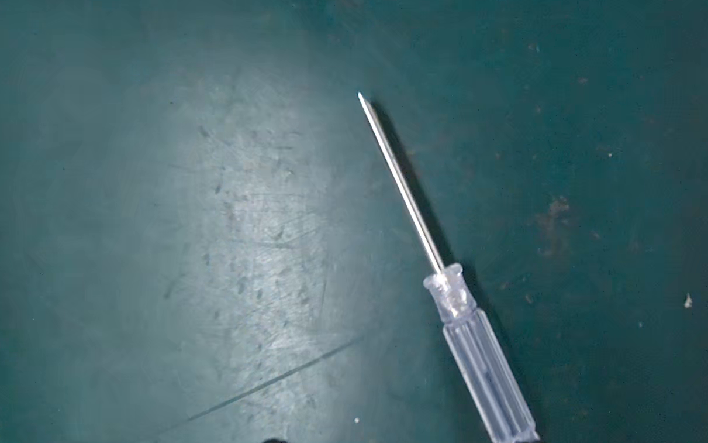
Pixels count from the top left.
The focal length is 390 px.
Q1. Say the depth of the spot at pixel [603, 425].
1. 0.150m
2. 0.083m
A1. 1

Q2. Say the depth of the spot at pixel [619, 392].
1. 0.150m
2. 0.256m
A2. 1

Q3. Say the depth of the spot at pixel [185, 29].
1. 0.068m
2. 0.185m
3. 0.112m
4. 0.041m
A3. 2

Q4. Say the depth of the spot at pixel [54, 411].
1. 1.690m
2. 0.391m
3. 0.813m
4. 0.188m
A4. 4

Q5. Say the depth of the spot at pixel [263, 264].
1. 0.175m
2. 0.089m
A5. 1

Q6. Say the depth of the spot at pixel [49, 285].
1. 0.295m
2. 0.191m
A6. 2

